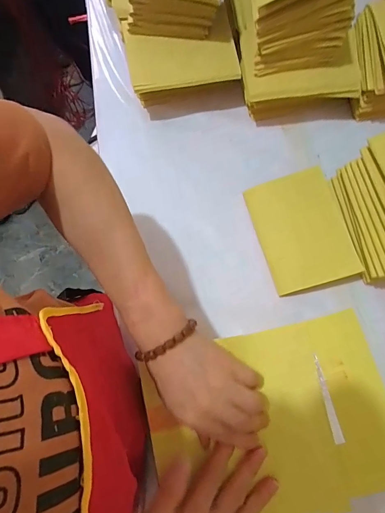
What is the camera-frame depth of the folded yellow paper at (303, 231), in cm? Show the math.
Edges: (283, 177), (321, 285)
Actual size across the line of sight ≈ 16.9 cm
Apparent size = √((321 - 283)² + (285 - 177)²) = 114 px
Focal length ≈ 320 px
Depth = focal length × actual size / apparent size = 320 × 16.9 / 114 = 47.4 cm
